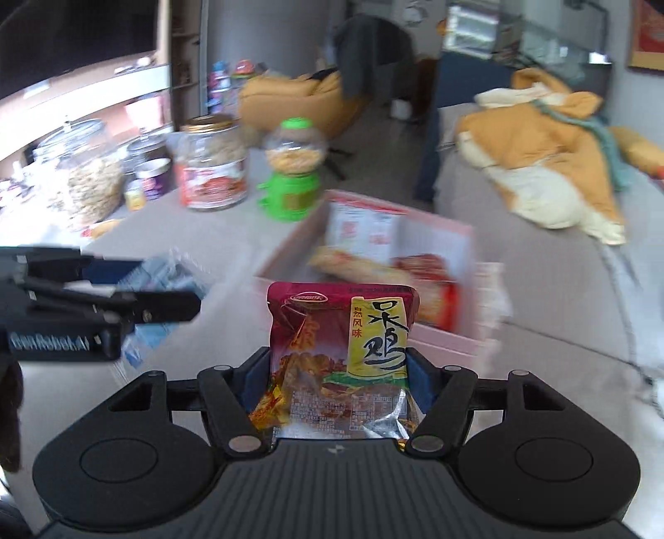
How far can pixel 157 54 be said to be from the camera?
5.199 feet

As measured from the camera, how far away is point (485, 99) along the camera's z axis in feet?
3.367

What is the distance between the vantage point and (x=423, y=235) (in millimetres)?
393

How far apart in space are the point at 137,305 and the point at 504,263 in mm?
635

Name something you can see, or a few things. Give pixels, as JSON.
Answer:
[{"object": "pink box", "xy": [452, 332]}]

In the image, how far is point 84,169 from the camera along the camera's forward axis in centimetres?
56.6

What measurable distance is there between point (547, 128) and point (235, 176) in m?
1.029

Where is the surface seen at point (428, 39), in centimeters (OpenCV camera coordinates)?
(141.4, -369.7, 351.8)

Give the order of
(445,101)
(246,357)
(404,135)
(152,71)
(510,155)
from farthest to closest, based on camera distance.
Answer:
(404,135)
(152,71)
(445,101)
(510,155)
(246,357)

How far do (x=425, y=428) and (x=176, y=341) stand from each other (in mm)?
277

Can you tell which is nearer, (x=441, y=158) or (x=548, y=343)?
(x=548, y=343)

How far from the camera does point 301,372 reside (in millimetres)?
118

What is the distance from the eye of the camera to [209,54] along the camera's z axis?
225.8 centimetres

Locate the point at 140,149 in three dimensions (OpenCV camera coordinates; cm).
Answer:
(-52.1, -34.8, 65.0)

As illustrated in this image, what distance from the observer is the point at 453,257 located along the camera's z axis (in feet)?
1.292

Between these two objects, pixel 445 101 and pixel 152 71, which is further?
pixel 152 71

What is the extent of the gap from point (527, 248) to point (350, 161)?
171.4 centimetres

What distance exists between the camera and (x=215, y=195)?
44.2 cm
